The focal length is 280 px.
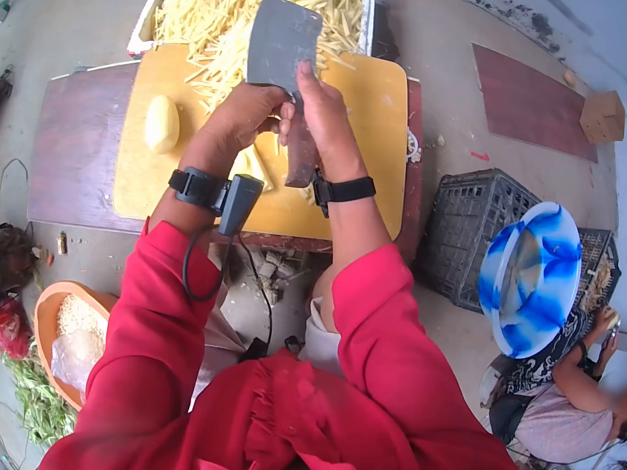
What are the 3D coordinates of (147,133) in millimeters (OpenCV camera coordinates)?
(-308, -188, 436)

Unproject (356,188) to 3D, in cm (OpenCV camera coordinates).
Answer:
(4.7, -5.0, 29.9)

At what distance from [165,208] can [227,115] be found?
0.389 feet

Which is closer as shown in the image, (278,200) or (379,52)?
(278,200)

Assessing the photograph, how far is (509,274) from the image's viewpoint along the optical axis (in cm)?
61.9

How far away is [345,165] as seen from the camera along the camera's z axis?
0.959 ft

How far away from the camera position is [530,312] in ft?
2.03

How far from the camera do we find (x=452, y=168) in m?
0.84

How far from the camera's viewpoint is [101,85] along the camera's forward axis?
0.46 meters

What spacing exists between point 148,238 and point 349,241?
21.7cm

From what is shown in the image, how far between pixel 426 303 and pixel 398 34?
3.140 feet

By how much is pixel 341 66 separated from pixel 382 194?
280 millimetres

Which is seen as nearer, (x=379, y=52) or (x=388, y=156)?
(x=388, y=156)

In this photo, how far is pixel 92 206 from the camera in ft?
1.58

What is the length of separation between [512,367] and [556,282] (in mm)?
418

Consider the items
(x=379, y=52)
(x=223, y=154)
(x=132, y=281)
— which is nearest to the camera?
(x=132, y=281)

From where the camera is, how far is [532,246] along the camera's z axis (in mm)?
639

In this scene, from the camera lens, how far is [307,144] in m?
0.29

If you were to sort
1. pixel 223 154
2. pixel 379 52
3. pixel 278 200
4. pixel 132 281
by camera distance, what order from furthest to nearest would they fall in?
pixel 379 52 → pixel 278 200 → pixel 223 154 → pixel 132 281

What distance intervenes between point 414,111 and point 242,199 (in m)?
0.45

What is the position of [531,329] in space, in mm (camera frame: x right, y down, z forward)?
(588, 257, 559)

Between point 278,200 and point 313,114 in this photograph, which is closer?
point 313,114

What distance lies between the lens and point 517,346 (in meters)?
0.51
